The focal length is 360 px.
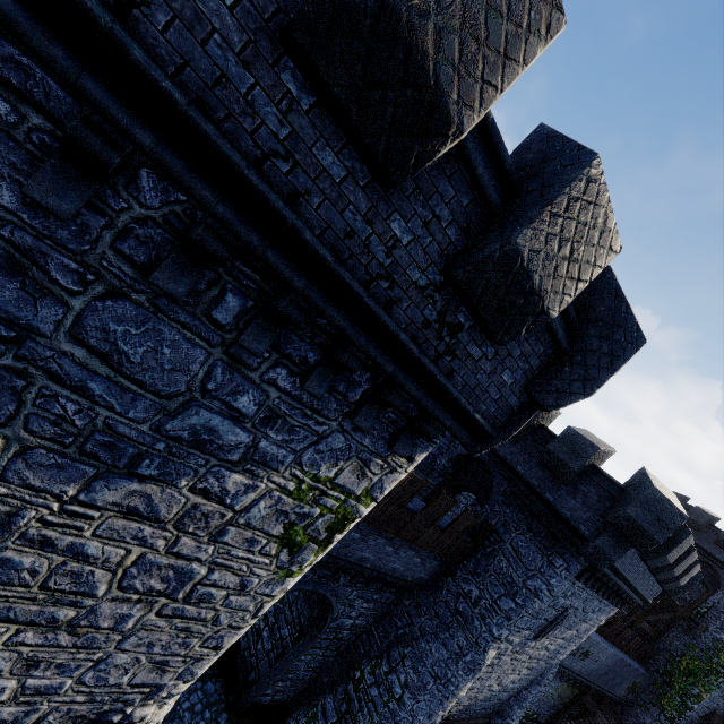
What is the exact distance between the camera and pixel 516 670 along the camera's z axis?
51.9 ft

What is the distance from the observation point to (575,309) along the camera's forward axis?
222 inches

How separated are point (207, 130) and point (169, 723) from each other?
17.8 meters

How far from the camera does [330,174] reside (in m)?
3.19

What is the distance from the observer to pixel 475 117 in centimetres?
292

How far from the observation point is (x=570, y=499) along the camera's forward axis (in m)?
13.1

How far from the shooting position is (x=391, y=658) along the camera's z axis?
1406cm

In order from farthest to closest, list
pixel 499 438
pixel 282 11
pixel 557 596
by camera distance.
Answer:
pixel 557 596 → pixel 499 438 → pixel 282 11

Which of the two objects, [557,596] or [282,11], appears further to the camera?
[557,596]

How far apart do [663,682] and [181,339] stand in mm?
42079

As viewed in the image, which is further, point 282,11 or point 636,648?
point 636,648

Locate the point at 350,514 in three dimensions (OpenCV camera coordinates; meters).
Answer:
(-0.21, 2.64, 6.29)

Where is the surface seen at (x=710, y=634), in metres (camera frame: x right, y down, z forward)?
(26.36, 20.55, 27.34)

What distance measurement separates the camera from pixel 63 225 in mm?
3027

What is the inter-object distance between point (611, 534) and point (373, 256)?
13.3 metres

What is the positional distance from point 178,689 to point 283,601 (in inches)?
404

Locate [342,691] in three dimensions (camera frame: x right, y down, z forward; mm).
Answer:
(-790, 13152, 14438)

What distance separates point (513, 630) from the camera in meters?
13.0

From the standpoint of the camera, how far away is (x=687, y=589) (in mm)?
17359

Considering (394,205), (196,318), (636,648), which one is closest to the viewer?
(394,205)

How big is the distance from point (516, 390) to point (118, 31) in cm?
581

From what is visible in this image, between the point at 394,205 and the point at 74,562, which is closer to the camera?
the point at 394,205

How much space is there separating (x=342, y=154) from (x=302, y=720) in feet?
64.6
